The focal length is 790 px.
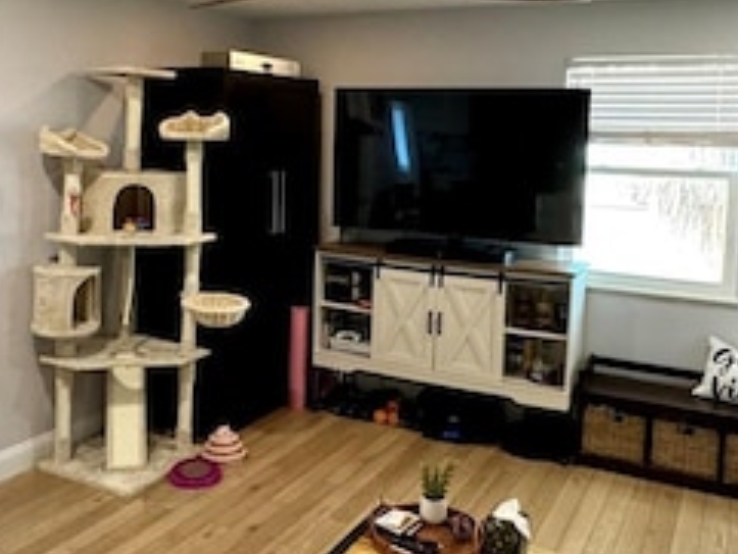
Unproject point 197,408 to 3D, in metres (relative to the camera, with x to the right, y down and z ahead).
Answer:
(-0.92, 0.68, 4.21)

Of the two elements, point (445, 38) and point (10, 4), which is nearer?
point (10, 4)

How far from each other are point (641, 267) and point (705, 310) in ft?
1.22

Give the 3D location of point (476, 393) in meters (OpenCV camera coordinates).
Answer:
(0.58, 0.62, 4.52)

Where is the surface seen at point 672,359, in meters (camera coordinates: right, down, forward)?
(1.56, 0.41, 4.30)

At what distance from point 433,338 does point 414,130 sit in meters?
1.16

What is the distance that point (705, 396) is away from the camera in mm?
4049

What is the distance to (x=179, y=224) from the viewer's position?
3951 millimetres

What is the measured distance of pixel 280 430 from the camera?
451 centimetres

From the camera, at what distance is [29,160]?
360 centimetres

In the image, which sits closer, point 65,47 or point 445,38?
point 65,47

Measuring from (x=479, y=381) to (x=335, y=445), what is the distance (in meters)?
0.84

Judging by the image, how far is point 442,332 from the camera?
4.38m

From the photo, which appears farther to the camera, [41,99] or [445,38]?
[445,38]

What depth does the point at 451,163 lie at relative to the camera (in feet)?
14.3

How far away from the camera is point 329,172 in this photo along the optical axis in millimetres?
4960

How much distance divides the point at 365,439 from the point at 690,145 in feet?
7.60

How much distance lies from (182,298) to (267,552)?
1.31 m

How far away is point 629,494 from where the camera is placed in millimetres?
3906

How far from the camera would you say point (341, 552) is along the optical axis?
2503mm

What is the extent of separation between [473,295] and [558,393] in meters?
0.65
